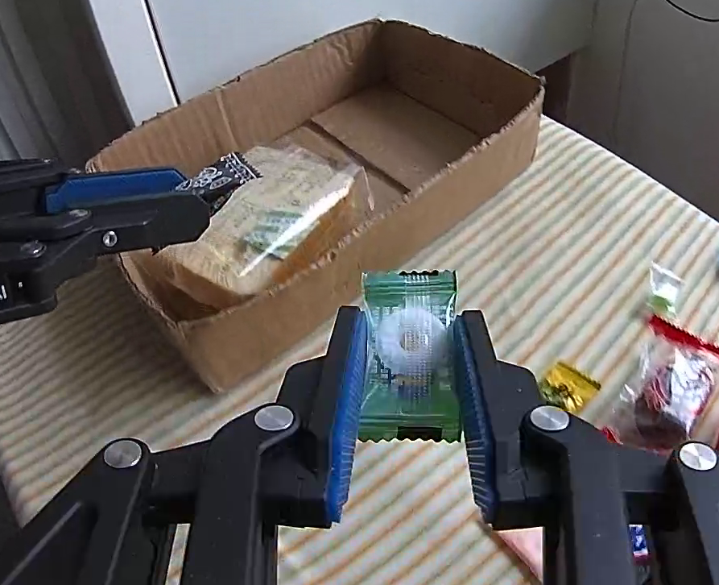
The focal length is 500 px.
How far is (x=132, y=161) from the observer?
0.972 feet

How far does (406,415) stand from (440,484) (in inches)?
4.44

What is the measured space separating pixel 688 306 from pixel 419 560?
0.20m

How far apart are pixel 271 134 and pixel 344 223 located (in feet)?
0.42

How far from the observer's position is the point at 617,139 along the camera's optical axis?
704 mm

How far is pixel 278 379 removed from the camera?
24.6 centimetres

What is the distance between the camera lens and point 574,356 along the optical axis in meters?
0.23

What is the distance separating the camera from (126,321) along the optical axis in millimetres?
276

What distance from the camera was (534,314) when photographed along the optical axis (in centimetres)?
25.3

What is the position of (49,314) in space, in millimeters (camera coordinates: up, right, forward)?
(-24, -206, 284)

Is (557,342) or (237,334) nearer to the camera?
(237,334)

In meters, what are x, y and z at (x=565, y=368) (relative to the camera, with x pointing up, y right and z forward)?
(-0.041, 0.101, 0.231)

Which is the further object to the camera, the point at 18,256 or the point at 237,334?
the point at 237,334

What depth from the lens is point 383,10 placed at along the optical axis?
408mm

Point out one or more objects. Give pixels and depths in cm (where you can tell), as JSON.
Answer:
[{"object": "loaf", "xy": [273, 213], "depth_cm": 25.4}, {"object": "white ring", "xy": [407, 346]}, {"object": "box", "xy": [442, 189], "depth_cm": 24.3}]

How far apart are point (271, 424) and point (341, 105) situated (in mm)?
338

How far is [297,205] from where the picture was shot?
25.4 centimetres

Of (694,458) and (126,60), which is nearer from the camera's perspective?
(694,458)
